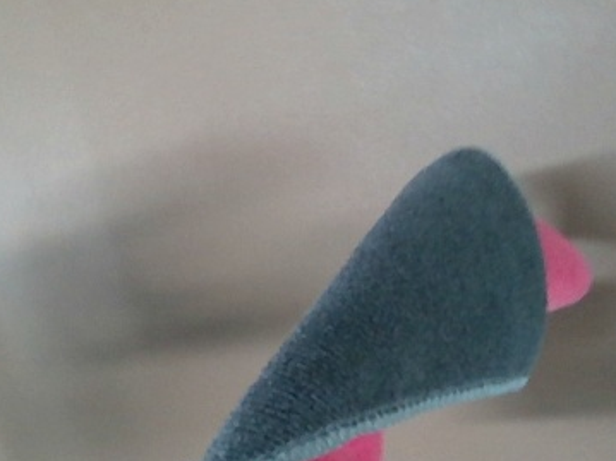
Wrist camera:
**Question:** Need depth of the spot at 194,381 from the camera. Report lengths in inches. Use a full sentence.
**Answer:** Along the camera's viewing axis, the spot at 194,381 is 21.9 inches out.

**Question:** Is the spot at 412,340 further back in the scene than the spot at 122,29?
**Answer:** No.

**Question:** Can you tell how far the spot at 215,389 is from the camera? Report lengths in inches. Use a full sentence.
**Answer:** The z-distance from the camera to the spot at 215,389 is 21.6 inches.

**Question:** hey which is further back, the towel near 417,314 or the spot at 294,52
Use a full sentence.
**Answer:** Seen from the camera, of the towel near 417,314 and the spot at 294,52 the further one is the spot at 294,52.

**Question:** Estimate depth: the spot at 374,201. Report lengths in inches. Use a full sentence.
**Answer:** In this image, the depth of the spot at 374,201 is roughly 18.0 inches.

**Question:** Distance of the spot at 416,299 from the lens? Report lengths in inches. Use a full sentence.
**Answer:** From the lens, the spot at 416,299 is about 6.2 inches away.

